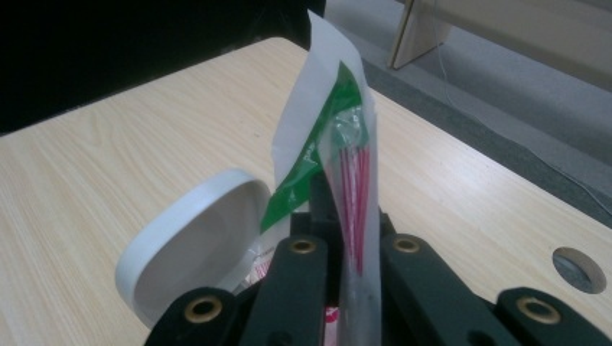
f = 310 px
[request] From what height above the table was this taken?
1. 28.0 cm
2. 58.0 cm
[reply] 1. 28.0 cm
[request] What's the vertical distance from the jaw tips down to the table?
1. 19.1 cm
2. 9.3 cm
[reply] 1. 19.1 cm
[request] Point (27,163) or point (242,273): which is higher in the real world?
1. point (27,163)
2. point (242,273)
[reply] 2. point (242,273)
